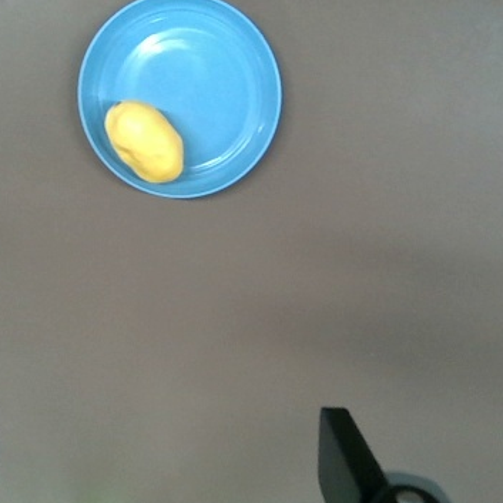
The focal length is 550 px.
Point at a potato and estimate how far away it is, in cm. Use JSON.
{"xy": [146, 143], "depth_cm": 51.6}
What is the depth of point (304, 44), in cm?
54.9
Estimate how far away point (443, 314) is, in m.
0.615
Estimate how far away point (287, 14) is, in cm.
54.3
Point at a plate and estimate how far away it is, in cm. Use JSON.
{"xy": [210, 74], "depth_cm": 55.4}
